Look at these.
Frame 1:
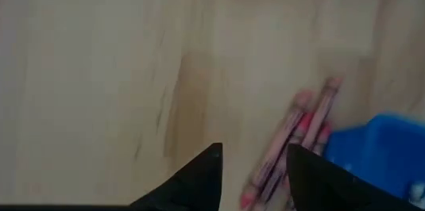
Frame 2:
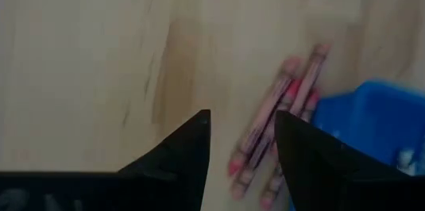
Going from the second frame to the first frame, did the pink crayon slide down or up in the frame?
Down.
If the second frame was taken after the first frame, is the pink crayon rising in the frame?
Yes.
